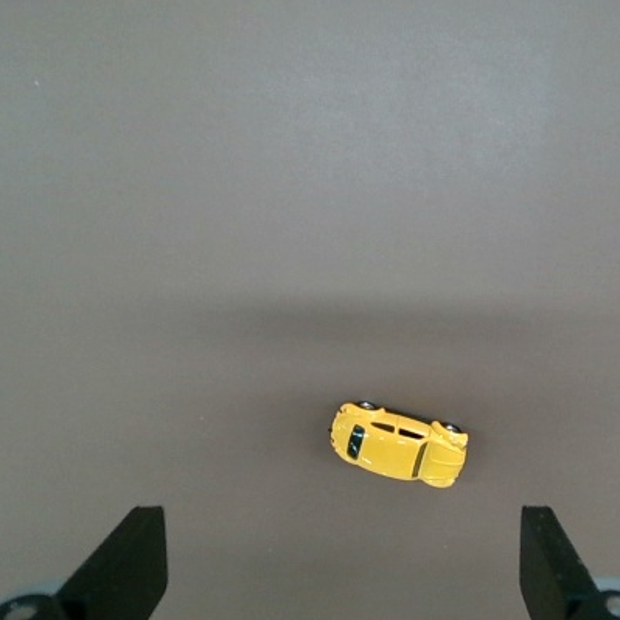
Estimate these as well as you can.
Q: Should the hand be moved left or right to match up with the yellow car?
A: Right
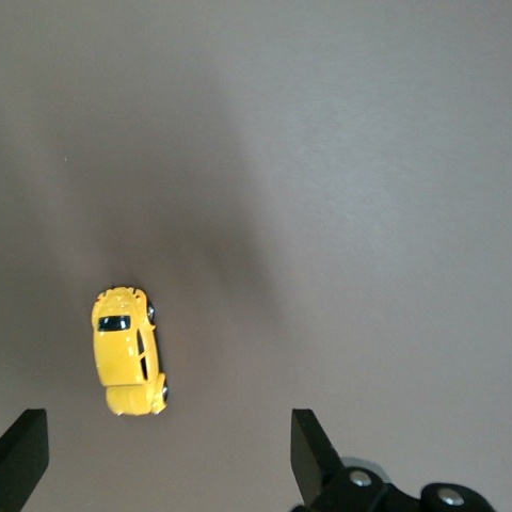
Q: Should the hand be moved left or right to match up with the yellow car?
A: Left
